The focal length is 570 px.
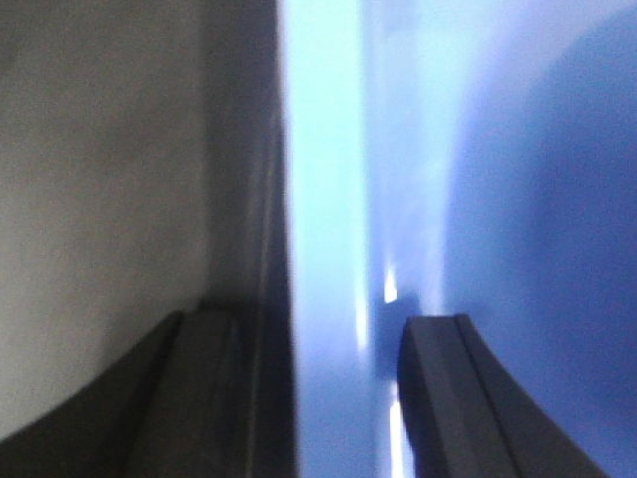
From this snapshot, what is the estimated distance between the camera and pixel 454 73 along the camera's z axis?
0.121 metres

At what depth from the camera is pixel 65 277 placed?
0.119m

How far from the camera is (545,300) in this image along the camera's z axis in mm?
129

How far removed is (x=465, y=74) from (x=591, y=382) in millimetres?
75

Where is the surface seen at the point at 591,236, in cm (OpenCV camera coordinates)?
(6.1, -0.1, 12.9)

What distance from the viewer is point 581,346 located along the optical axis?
0.131 metres

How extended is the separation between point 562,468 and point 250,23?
0.098 metres

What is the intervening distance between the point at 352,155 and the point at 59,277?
0.226 ft

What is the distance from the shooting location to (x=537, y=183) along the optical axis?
0.126m

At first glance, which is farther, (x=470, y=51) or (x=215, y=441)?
(x=470, y=51)

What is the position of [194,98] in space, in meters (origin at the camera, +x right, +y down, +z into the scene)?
(-0.026, -0.030, 0.119)

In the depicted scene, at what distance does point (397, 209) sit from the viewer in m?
0.124

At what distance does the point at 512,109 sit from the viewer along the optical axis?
4.86 inches

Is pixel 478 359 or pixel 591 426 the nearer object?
pixel 478 359

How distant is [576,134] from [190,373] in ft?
0.313

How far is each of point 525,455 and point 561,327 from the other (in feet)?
0.208

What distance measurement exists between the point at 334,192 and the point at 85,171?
5.7cm

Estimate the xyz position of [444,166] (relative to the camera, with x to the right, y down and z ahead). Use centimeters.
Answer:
(2.8, -1.6, 12.3)

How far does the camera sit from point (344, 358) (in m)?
0.093

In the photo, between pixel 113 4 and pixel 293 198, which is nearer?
pixel 293 198

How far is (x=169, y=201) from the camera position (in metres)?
0.120
